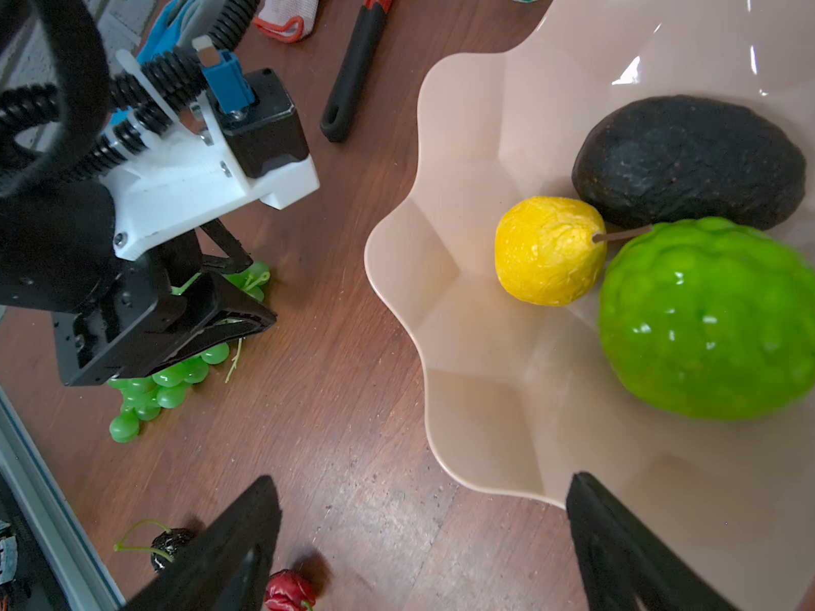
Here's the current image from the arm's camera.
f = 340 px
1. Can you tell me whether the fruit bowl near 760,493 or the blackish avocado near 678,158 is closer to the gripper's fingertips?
the fruit bowl
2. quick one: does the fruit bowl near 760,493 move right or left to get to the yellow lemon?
left
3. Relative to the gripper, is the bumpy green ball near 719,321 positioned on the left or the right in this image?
right
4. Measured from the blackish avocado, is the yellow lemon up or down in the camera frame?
down
